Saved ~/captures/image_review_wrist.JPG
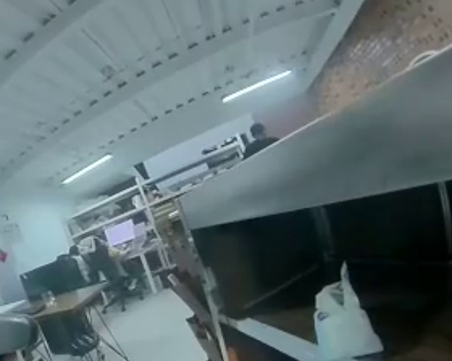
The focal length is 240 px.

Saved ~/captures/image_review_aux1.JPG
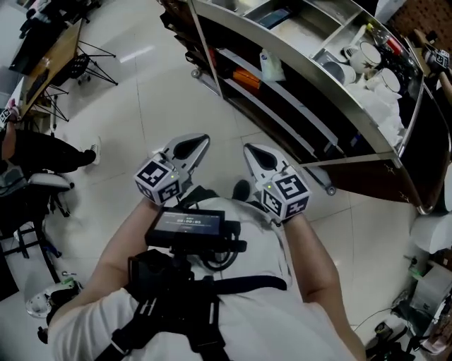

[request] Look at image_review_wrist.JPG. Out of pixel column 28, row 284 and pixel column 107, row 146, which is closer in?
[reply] pixel column 28, row 284
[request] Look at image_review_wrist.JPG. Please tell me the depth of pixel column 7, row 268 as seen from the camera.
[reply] around 2.02 metres
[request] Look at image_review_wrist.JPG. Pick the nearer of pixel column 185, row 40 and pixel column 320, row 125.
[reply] pixel column 320, row 125
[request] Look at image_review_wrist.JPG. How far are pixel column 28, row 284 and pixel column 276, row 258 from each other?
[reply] around 2.54 metres
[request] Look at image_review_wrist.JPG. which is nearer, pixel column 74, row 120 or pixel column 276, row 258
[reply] pixel column 276, row 258
